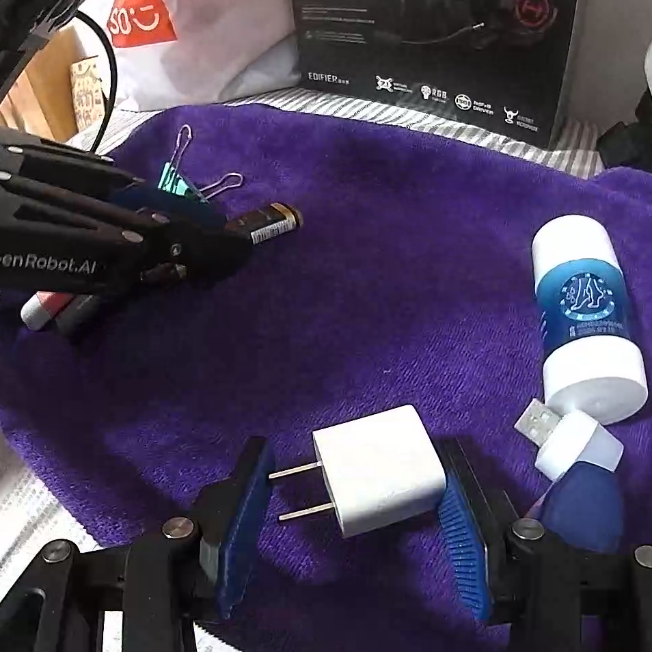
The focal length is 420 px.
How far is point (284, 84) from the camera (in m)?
0.32
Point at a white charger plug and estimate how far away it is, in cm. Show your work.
Position in the image: (380, 478)
Endpoints: (340, 423), (371, 530)
Size in the image = √((371 - 340)² + (530 - 423)²) = 111 px
Actual size ≈ 2.9 cm
Distance = focal length · actual size / size in the image = 420 · 2.9 / 111 = 11.0 cm
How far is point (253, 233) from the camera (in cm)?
18.4
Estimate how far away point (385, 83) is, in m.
0.27
